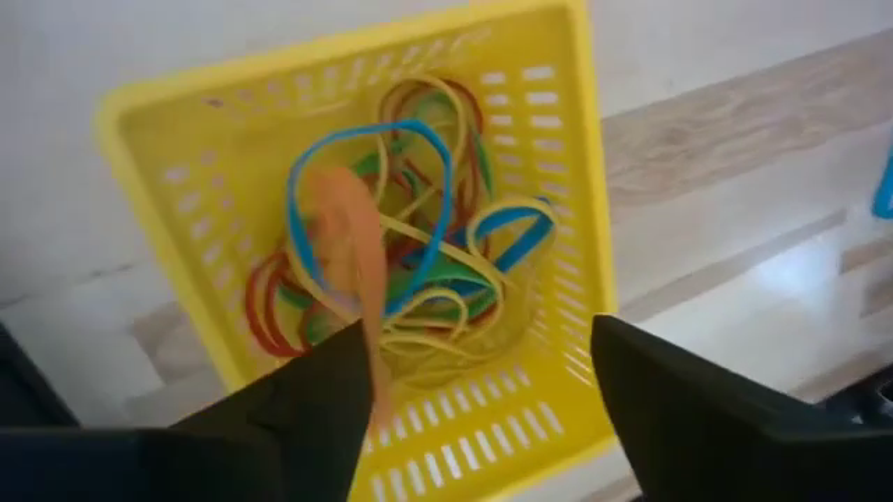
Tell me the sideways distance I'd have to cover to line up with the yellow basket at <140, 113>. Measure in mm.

left 73 mm

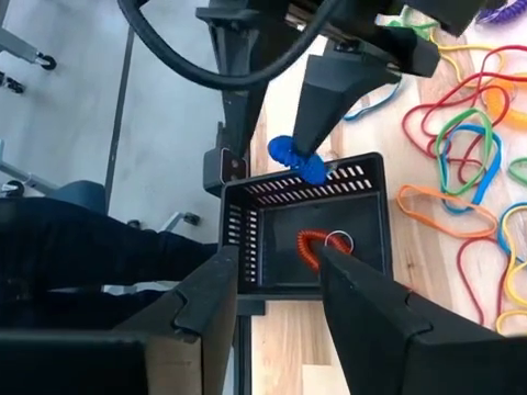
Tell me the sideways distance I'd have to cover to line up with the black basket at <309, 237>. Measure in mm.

right 50 mm

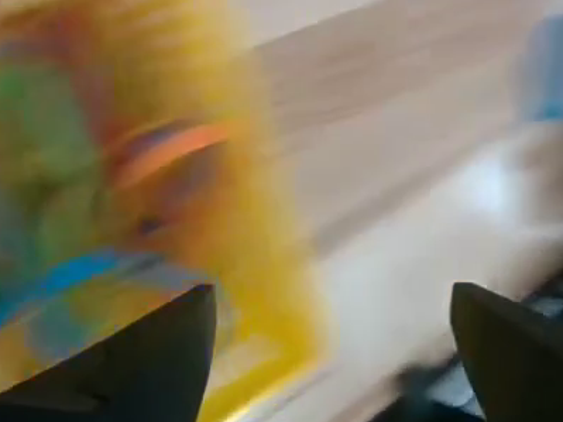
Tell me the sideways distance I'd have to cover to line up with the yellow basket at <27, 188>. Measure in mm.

left 97 mm

